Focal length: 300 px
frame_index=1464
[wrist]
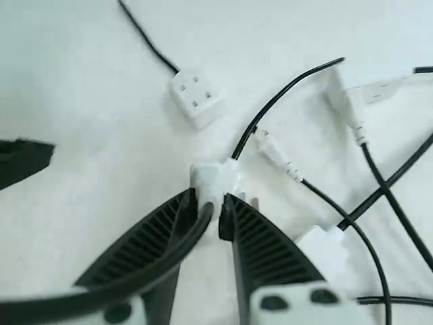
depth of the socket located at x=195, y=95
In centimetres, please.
Approximately 24 cm
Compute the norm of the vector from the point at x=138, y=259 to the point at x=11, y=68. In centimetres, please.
Approximately 33 cm
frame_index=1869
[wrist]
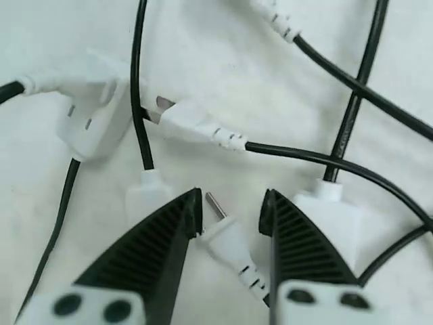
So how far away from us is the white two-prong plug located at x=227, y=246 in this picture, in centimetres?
Approximately 14 cm
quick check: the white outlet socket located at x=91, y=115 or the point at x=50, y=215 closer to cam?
The white outlet socket located at x=91, y=115
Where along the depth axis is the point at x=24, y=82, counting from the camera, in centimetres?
Approximately 11 cm
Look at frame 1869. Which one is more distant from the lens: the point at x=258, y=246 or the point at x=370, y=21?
The point at x=258, y=246
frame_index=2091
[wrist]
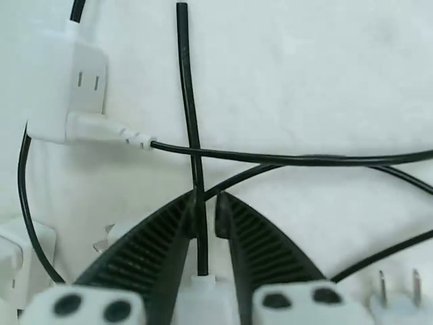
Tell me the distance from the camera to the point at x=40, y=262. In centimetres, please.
Approximately 18 cm
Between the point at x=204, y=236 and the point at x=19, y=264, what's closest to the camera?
The point at x=204, y=236
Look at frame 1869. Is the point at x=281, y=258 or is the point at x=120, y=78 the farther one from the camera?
The point at x=120, y=78
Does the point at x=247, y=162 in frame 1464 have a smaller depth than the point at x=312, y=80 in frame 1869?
Nope
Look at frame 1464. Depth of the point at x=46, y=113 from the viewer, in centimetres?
Approximately 29 cm
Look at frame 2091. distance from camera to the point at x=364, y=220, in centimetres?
Approximately 13 cm
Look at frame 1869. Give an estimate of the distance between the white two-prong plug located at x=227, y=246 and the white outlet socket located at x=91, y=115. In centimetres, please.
Approximately 9 cm
